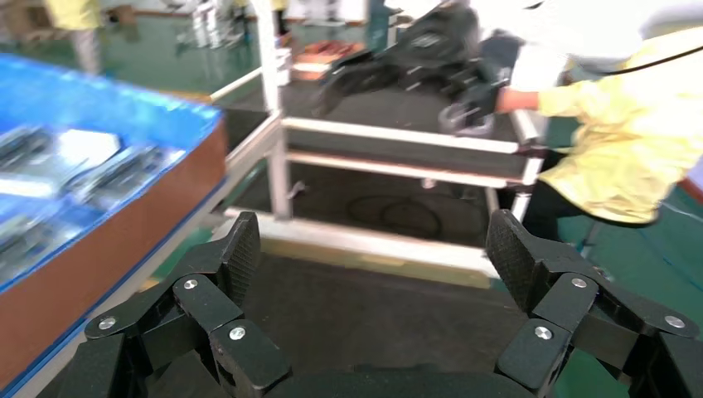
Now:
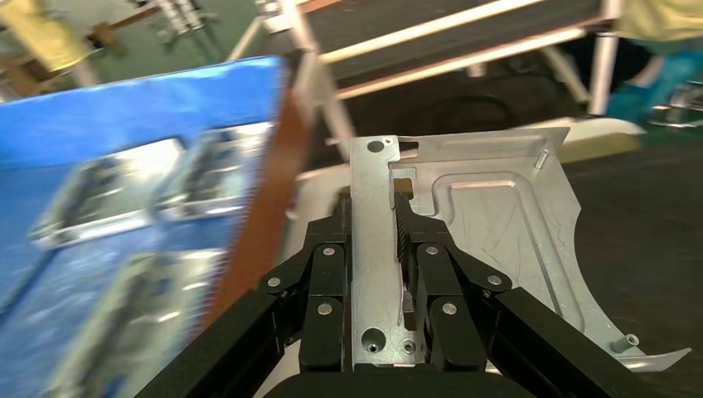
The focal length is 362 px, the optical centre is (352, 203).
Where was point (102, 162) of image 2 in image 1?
[42, 135]
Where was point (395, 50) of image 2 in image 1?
[358, 140]
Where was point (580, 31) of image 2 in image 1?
[504, 184]
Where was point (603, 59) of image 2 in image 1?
[517, 213]
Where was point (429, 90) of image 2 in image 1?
[385, 183]
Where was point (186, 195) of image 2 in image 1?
[94, 188]
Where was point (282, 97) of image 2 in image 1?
[199, 146]
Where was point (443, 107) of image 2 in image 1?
[391, 202]
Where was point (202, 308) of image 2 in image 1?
[40, 263]
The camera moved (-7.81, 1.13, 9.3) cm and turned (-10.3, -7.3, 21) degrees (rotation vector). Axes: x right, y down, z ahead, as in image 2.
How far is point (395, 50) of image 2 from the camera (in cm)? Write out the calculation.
Same point in image 1: (358, 140)
Lens distortion: small
Without the rotation = (358, 140) rotated by (10.3, 7.3, -21) degrees = (368, 64)
Shift in x = 368 − 395 = -27 px
Pixels from centre = 368 − 352 = 16 px
Depth = (focal length × move right − pixels from centre × move ahead) / shift = (362 × (-7.81) − 16 × 9.3) / (-27) = (-2827.22 − 148.8) / (-27) = -2976.02 / (-27) = 110.2 cm
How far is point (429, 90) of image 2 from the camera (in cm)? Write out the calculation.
Same point in image 1: (385, 183)
Lens distortion: small
Without the rotation = (385, 183) rotated by (10.3, 7.3, -21) degrees = (411, 97)
Shift in x = 411 − 429 = -18 px
Pixels from centre = 411 − 352 = 59 px
Depth = (focal length × move right − pixels from centre × move ahead) / shift = (362 × (-7.81) − 59 × 9.3) / (-18) = (-2827.22 − 548.7) / (-18) = -3375.92 / (-18) = 187.6 cm
